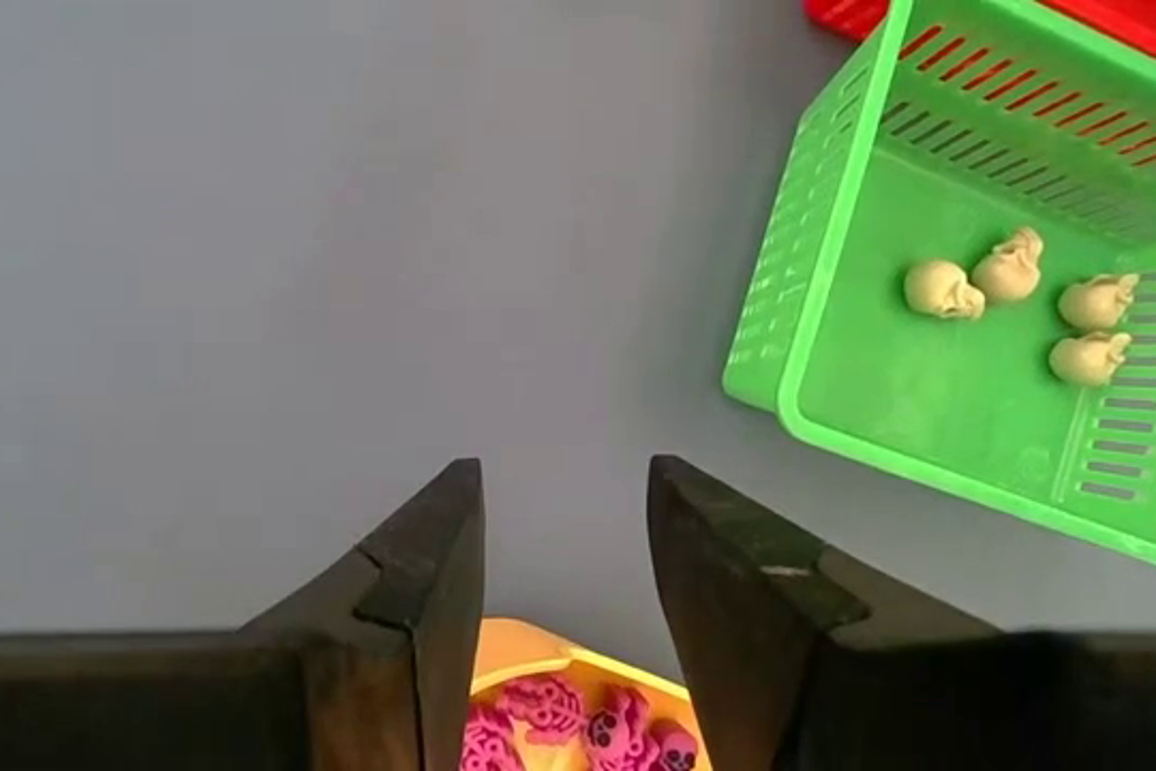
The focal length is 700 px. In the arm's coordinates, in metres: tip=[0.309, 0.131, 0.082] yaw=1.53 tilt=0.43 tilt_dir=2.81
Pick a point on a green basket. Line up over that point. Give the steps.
Green basket: pixel (994, 125)
Where the gripper would land: (493, 471)
Gap right in the picture: about 0.135 m
Gap up in the picture: about 0.097 m
Picture right, in the arm's axes = (cos(yaw), sin(yaw)) = (cos(1.53), sin(1.53)) = (0.041, 0.999)
Picture up, in the arm's axes = (-sin(yaw), cos(yaw)) = (-0.999, 0.041)
Move = gap right * picture right + gap up * picture up = 0.135 * (0.041, 0.999) + 0.097 * (-0.999, 0.041) = (-0.091, 0.139) m
Target = tip + move = (0.309, 0.131) + (-0.091, 0.139) = (0.218, 0.270) m
Length of the move = sqrt((-0.091)^2 + 0.139^2) = 0.166 m
Lined up to begin with (within 0.02 m)? 0.166 >= 0.02, so no
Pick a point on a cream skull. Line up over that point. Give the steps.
Cream skull: pixel (940, 296)
Where the gripper would land: (493, 471)
Gap right in the picture: about 0.129 m
Gap up in the picture: about 0.051 m
Picture right, in the arm's axes = (cos(yaw), sin(yaw)) = (cos(1.53), sin(1.53)) = (0.041, 0.999)
Picture up, in the arm's axes = (-sin(yaw), cos(yaw)) = (-0.999, 0.041)
Move = gap right * picture right + gap up * picture up = 0.129 * (0.041, 0.999) + 0.051 * (-0.999, 0.041) = (-0.046, 0.131) m
Target = tip + move = (0.309, 0.131) + (-0.046, 0.131) = (0.263, 0.262) m
Length of the move = sqrt((-0.046)^2 + 0.131^2) = 0.139 m
Lined up to begin with (within 0.02 m)? 0.139 >= 0.02, so no
